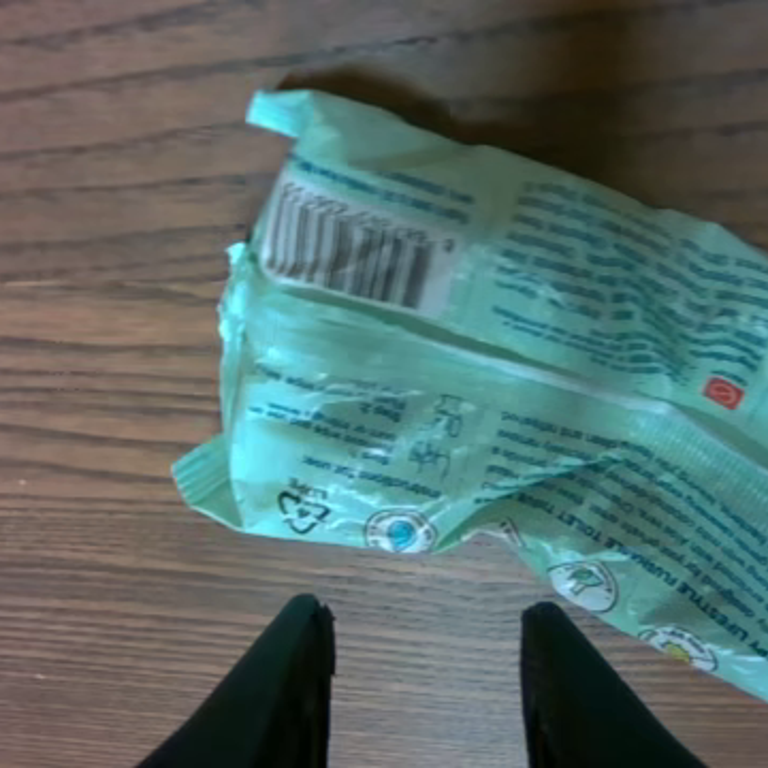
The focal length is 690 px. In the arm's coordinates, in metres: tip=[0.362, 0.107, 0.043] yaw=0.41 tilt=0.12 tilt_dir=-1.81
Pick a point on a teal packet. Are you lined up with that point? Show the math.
Teal packet: pixel (532, 365)
Where the gripper would land: (454, 520)
Error right in the picture ≈ 0.011 m
Error up in the picture ≈ 0.028 m
Picture right, in the arm's axes = (cos(yaw), sin(yaw)) = (cos(0.41), sin(0.41)) = (0.917, 0.399)
Picture up, in the arm's axes = (-sin(yaw), cos(yaw)) = (-0.399, 0.917)
Move = error right · picture right + error up · picture up = 0.011 · (0.917, 0.399) + 0.028 · (-0.399, 0.917) = (-0.001, 0.030) m
Target = tip + move = (0.362, 0.107) + (-0.001, 0.030) = (0.361, 0.137) m
Distance to move = √((-0.001)² + 0.030²) = 0.030 m
Lined up (within 0.02 m)? 0.030 ≥ 0.02, so no
